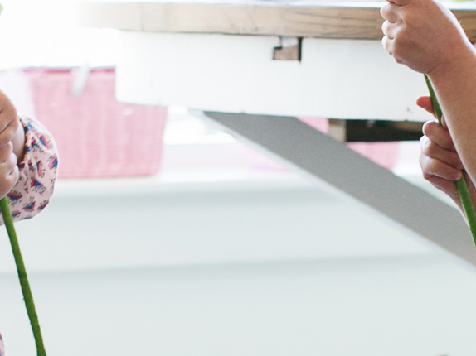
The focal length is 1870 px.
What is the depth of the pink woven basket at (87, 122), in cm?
285.5
